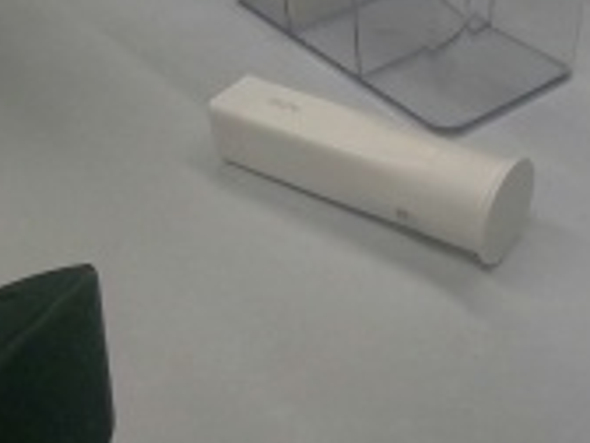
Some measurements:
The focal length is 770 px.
Operator: what is distance of the spot at pixel (64, 5) to the camera
Options: 8.5in | 12.4in | 5.8in
Robot: 12.4in
Operator: If you stretched a string from the spot at pixel (64, 5) straight to the spot at pixel (500, 177), how long would it be?
Options: 13.5in | 8.3in
Robot: 8.3in
Operator: Give the 3D distance separating the spot at pixel (89, 152) and the spot at pixel (170, 89).
Options: 1.5in | 2.1in | 3.0in
Robot: 1.5in
Operator: The spot at pixel (89, 152) — depth?
Options: 15.5in | 25.9in | 9.3in | 5.5in
Robot: 9.3in
Operator: Identify the one closer to the camera: the spot at pixel (335, 174) or the spot at pixel (170, 89).
Options: the spot at pixel (335, 174) | the spot at pixel (170, 89)
Robot: the spot at pixel (335, 174)
Operator: I'd like the distance from the camera to the spot at pixel (314, 321).
Options: 15.1in | 6.9in | 71.4in | 32.8in
Robot: 6.9in
